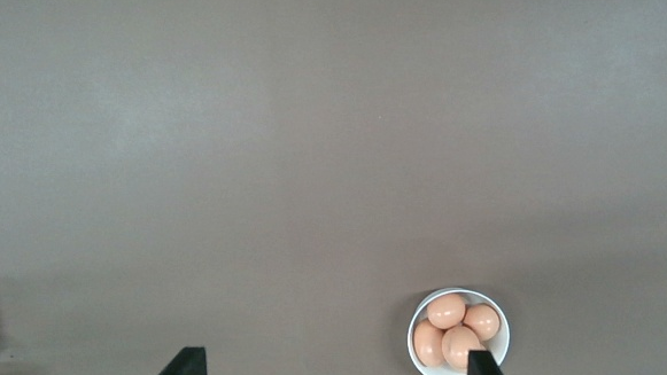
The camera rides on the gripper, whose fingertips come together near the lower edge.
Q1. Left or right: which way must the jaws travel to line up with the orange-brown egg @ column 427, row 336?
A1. right

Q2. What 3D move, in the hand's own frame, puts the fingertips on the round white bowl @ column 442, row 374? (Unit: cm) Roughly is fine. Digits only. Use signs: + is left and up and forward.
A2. -10, -19, 33

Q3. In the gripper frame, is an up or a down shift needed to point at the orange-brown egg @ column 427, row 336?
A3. down

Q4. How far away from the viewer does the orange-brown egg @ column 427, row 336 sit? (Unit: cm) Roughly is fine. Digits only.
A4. 51

